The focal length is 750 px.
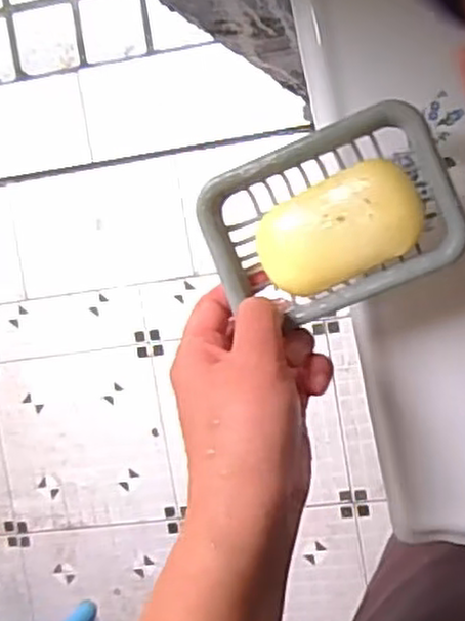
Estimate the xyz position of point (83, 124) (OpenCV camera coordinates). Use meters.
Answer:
(-0.234, -0.302, 1.243)

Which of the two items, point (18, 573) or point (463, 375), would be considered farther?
point (18, 573)

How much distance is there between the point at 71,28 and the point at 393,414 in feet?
3.507

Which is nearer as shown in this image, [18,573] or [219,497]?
[219,497]

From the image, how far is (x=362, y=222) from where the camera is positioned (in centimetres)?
33.4

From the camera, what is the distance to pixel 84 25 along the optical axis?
1.230 meters

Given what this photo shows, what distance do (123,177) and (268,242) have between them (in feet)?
3.101

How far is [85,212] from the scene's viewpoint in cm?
128.5

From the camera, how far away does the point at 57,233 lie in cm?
130.5

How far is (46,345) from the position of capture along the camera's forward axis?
4.430 feet

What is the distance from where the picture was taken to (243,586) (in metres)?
0.305

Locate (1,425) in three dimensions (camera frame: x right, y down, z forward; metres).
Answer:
(-0.382, 0.191, 1.375)

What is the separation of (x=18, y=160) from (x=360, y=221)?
3.510 feet

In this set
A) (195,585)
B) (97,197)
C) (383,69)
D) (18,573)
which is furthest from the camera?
(18,573)

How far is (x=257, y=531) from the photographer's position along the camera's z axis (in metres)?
0.307

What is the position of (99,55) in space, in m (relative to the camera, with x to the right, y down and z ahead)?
(-0.211, -0.415, 1.241)

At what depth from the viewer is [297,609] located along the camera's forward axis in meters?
1.215

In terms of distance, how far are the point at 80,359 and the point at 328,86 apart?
1017 mm

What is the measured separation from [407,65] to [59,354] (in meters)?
1.048

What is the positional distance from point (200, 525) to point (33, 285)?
3.535 feet

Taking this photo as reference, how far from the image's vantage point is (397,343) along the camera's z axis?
1.326ft

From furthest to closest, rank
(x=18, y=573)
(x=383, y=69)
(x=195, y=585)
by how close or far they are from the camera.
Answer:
(x=18, y=573), (x=383, y=69), (x=195, y=585)

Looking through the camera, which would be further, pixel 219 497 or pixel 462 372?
pixel 462 372
